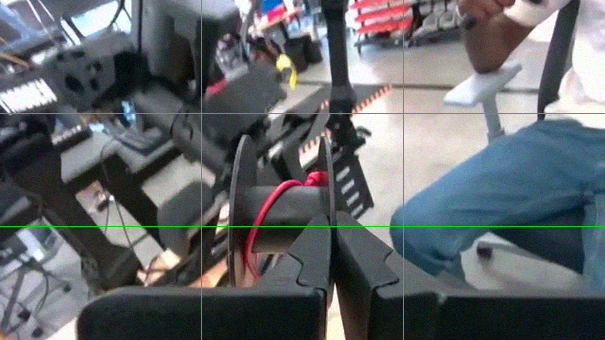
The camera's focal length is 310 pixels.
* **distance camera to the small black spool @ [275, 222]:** 116 mm.
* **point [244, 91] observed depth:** 231 mm.
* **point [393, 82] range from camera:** 2957 mm.
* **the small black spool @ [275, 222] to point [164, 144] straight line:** 979 mm.
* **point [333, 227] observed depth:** 91 mm.
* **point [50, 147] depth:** 428 mm.
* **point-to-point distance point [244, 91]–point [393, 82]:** 2985 mm.
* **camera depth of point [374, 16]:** 3675 mm.
